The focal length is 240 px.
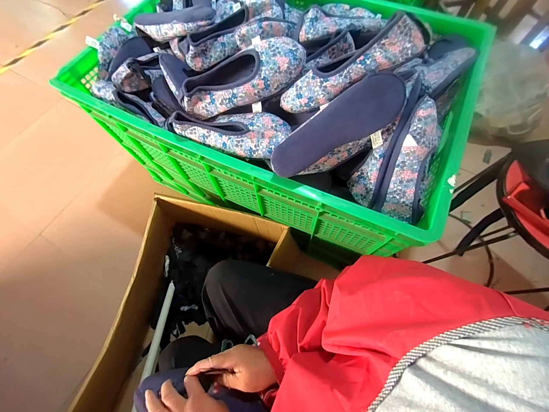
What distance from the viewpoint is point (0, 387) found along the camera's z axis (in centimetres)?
83.1

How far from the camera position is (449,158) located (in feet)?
1.632

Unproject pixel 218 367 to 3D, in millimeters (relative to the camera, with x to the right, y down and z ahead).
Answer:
(-91, 263, 390)

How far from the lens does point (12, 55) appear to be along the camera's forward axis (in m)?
1.636

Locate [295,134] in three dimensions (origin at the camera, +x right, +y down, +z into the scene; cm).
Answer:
(3.8, -12.6, 42.4)

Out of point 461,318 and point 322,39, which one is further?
point 322,39

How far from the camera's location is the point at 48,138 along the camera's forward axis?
4.547 feet

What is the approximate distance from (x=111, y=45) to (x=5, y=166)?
114.3 centimetres

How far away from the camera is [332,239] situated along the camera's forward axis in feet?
2.174

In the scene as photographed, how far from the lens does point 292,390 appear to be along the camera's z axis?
328mm

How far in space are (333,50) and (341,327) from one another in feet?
1.765

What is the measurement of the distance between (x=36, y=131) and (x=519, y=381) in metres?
2.063

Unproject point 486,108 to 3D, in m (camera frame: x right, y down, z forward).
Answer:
(0.911, -0.418, 1.026)

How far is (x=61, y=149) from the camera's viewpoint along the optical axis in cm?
138.8

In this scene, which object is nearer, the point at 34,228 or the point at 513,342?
the point at 513,342

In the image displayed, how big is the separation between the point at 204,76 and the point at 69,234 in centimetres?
96.4

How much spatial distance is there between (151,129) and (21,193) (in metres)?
1.234

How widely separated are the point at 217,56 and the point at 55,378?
1191 mm

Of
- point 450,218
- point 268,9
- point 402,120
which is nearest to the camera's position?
point 402,120

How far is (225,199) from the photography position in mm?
746

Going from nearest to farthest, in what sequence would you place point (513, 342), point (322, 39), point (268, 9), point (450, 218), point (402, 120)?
1. point (513, 342)
2. point (402, 120)
3. point (322, 39)
4. point (268, 9)
5. point (450, 218)

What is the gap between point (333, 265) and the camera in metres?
0.894

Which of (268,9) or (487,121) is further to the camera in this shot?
(487,121)
